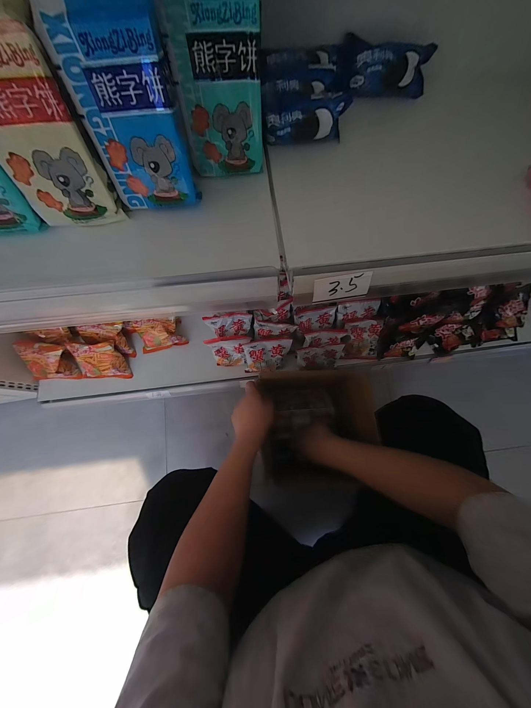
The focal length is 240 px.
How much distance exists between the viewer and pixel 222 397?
1.014m

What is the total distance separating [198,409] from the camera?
3.089 feet

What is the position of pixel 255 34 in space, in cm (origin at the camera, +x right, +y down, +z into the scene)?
(-0.9, -28.6, 21.5)

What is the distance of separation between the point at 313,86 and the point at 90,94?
10.15 inches

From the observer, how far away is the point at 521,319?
0.751 m

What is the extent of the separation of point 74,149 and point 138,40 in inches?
4.06

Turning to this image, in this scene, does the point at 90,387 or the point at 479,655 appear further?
the point at 90,387

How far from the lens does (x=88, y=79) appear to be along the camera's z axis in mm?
201

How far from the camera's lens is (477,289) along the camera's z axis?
2.114ft

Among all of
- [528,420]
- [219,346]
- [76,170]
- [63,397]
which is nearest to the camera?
[76,170]

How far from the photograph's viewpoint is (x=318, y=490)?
67.5 centimetres

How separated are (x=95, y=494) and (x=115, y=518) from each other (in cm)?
10.1

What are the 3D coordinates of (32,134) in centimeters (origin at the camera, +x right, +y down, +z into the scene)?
(-20.7, -19.5, 21.4)

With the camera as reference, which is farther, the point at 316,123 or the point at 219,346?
the point at 219,346

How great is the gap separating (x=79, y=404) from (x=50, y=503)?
30.6cm

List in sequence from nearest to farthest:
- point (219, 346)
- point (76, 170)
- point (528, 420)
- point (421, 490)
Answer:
point (76, 170) < point (421, 490) < point (219, 346) < point (528, 420)

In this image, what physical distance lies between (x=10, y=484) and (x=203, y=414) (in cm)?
61.1

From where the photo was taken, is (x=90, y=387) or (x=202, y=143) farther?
(x=90, y=387)

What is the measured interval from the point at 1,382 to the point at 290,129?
0.884m

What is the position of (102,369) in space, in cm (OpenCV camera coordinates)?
(-46.8, 4.5, 68.9)

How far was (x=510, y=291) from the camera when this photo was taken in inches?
28.28

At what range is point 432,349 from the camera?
79.0cm

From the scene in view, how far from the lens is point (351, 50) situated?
0.314 meters
